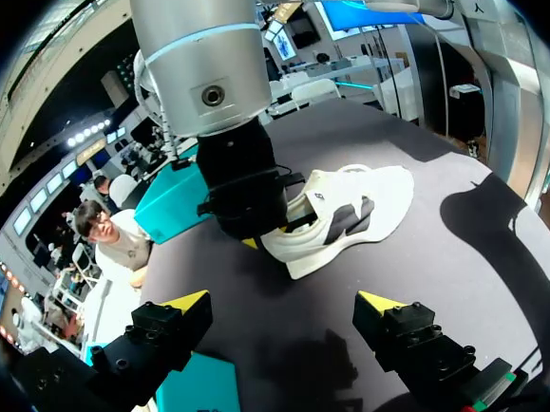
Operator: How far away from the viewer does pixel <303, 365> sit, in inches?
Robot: Roughly 7.9 in
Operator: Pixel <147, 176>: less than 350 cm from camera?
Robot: Yes
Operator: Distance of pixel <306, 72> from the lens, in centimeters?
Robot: Roughly 184.4 cm
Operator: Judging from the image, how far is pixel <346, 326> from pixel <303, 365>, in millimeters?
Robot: Roughly 80 mm
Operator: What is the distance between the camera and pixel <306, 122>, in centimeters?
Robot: Roughly 82.6 cm
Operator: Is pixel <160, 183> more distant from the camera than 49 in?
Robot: No
